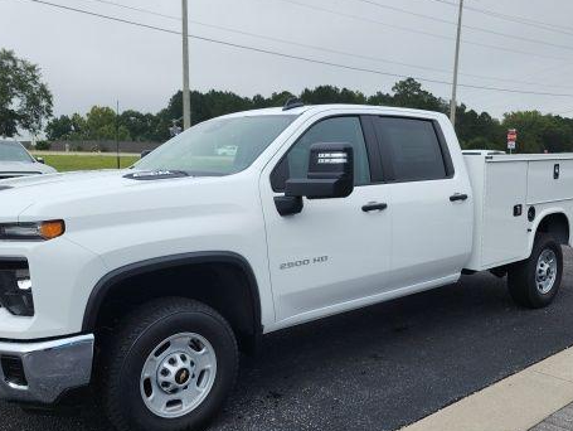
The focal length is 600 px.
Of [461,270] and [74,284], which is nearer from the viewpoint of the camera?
[74,284]

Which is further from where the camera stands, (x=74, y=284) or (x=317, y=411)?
(x=317, y=411)

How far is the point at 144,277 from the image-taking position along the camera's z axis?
332cm

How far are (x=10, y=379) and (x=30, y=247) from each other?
0.66 metres

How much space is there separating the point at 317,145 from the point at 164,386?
5.20 ft

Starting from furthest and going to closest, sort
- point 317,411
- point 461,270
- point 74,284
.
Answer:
point 461,270, point 317,411, point 74,284

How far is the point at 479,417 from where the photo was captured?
3591 millimetres

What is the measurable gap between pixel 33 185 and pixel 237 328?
1460 millimetres

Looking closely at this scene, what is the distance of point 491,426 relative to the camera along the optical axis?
347cm

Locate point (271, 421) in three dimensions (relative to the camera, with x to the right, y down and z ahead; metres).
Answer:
(-0.09, 1.25, 3.63)

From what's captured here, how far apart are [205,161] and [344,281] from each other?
4.08 ft

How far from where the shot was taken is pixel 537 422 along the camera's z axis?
3515mm

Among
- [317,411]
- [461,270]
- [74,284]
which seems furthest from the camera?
[461,270]

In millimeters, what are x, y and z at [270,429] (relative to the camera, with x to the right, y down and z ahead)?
(-97, 1262, 3529)

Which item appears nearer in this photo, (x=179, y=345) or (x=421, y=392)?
(x=179, y=345)

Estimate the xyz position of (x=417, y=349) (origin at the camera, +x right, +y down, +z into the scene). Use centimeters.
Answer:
(107, 109, 490)

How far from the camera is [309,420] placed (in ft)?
11.9

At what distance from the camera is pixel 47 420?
3.68m

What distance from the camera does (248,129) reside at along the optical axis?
4.28 meters

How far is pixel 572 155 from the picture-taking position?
6.12 meters

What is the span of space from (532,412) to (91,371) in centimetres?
259

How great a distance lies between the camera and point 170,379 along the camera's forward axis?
3.28 m

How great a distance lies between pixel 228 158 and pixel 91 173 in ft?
3.12
